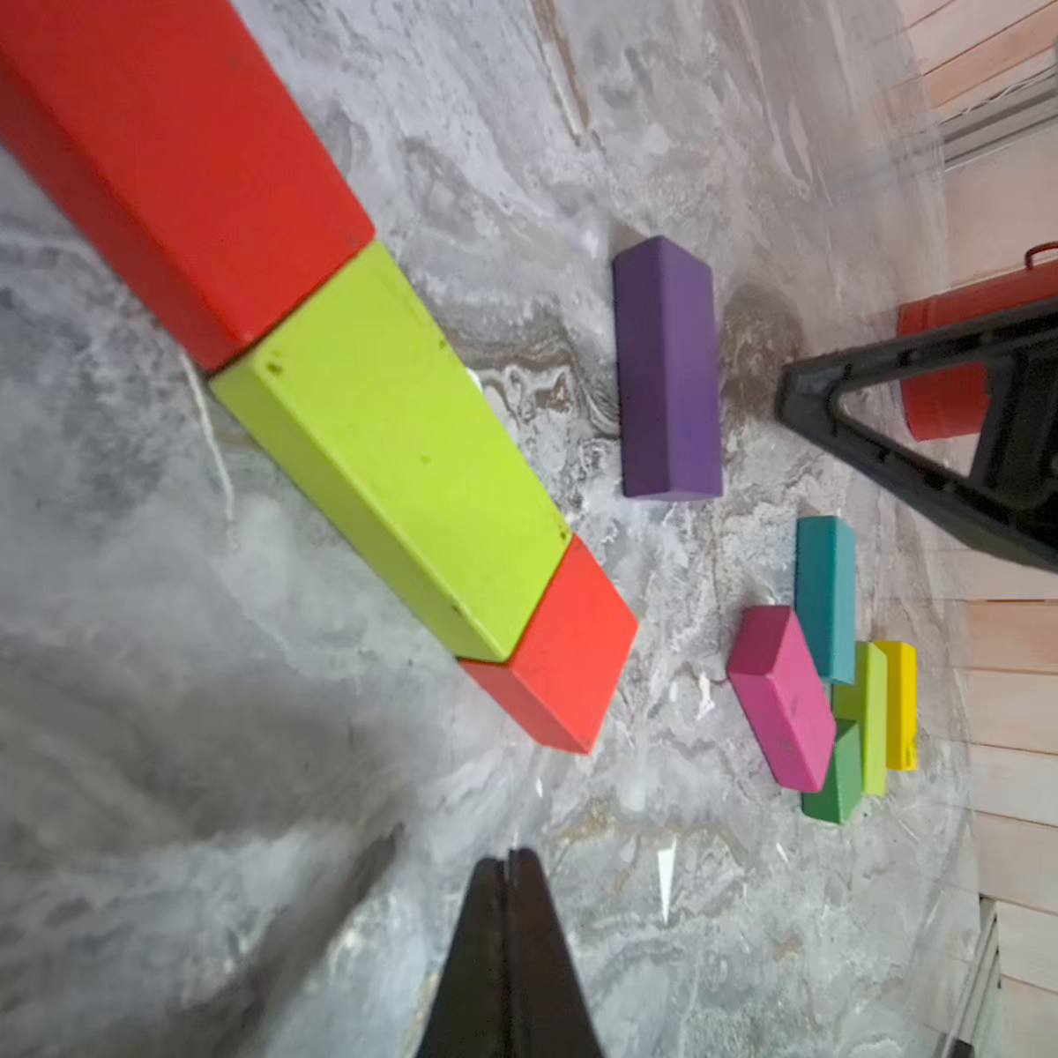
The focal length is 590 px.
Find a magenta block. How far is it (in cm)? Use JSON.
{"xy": [771, 670], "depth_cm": 18.1}
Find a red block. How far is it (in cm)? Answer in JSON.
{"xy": [137, 100], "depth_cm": 6.5}
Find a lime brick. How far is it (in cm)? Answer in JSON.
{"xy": [354, 398], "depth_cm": 8.3}
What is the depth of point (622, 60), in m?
0.163
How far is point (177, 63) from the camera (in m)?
0.068
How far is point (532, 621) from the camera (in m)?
0.106
